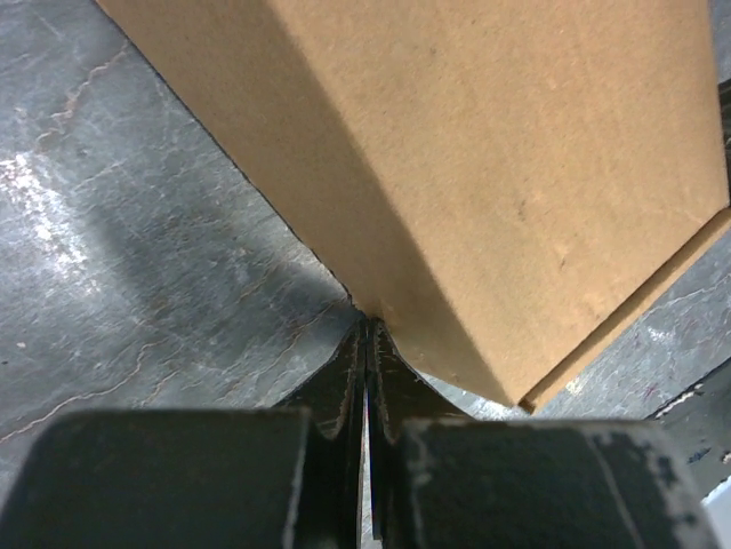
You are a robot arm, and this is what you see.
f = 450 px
<question>What's the distance to the surface at (553, 94) from the camera position? (in centimeters)</question>
<answer>9.6 cm from the camera.</answer>
<question>I'm checking: the surface at (38, 454) further than 2 cm from the camera? Answer yes or no.</question>
<answer>yes</answer>
<question>Where along the depth axis is the surface at (663, 381), counting from the camera? (in centimeters)</question>
<answer>That's 25.5 cm.</answer>
<question>Of the surface at (266, 286) and the surface at (565, 66), which is a longer way from the camera?</question>
<answer>The surface at (266, 286), it's more distant.</answer>
<question>distance camera the surface at (563, 87)
(in centimeters)</question>
<answer>The surface at (563, 87) sits about 9.7 cm away.</answer>
